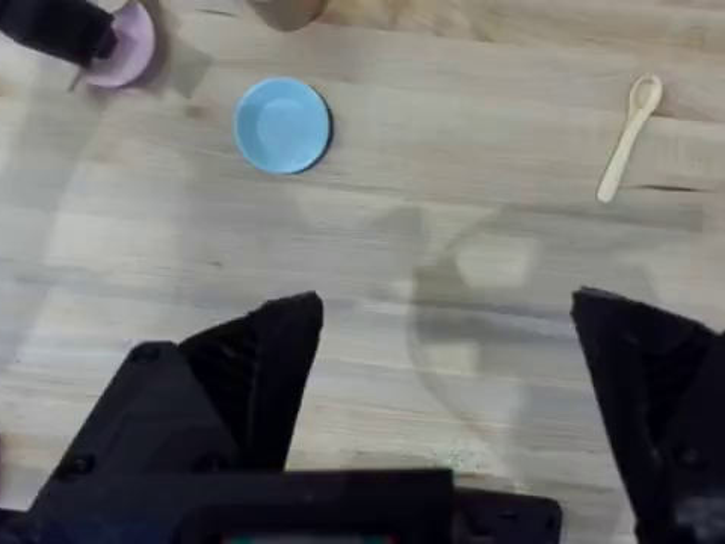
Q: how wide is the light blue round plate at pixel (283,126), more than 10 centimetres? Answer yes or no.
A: No
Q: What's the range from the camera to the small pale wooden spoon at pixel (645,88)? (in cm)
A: Looks like 45.8 centimetres.
